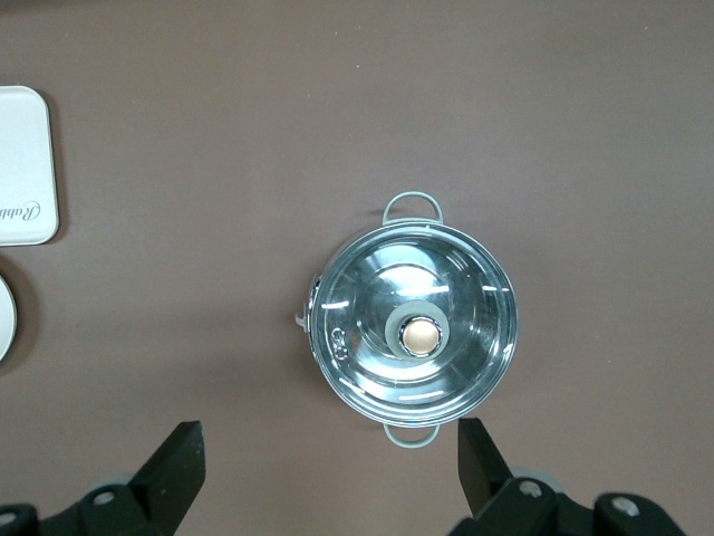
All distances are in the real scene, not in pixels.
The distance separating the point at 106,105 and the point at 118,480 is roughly 55.2 centimeters.
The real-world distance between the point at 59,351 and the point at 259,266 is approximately 32.2 centimeters.
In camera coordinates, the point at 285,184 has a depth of 62.0 centimeters.
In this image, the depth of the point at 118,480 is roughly 64.3 centimeters.
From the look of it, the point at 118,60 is 60.4 centimeters from the camera.
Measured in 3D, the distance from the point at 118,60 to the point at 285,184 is 29.1 centimeters.
